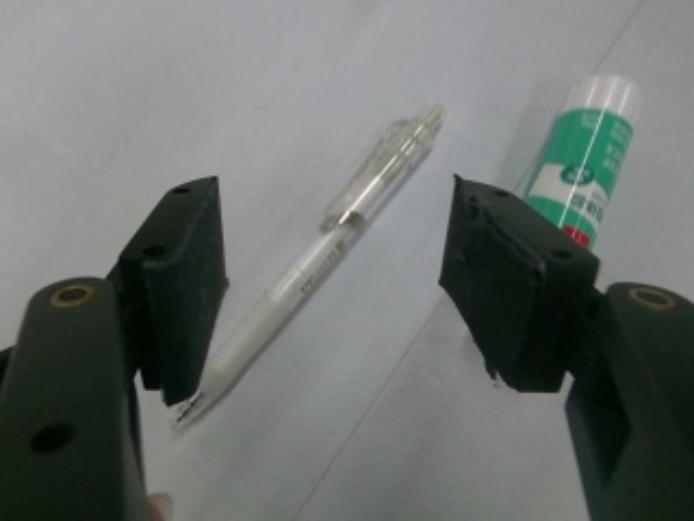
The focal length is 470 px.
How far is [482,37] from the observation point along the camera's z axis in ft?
0.638

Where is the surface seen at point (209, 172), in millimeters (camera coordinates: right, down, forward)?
(-53, -34, 176)

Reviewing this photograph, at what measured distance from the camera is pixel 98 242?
16.8cm

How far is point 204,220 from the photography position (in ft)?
0.317

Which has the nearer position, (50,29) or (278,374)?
(278,374)

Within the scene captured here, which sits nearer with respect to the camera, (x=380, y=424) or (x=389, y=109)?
(x=380, y=424)

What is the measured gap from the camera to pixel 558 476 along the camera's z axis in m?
0.163

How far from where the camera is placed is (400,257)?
0.573 ft

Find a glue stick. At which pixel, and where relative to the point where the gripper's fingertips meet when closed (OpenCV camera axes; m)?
[588, 163], offset (0.083, -0.027, 0.052)

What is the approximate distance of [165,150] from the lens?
0.177 metres

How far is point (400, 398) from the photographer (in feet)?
0.541

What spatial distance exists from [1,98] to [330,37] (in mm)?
136

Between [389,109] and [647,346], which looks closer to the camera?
[647,346]

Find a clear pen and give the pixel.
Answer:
[322, 246]

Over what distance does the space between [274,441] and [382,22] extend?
167 millimetres

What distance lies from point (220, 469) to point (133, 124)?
133 mm

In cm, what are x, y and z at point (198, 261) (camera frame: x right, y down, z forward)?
(-2.9, 0.0, 9.1)

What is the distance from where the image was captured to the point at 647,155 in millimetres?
188

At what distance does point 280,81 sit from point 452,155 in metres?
0.073
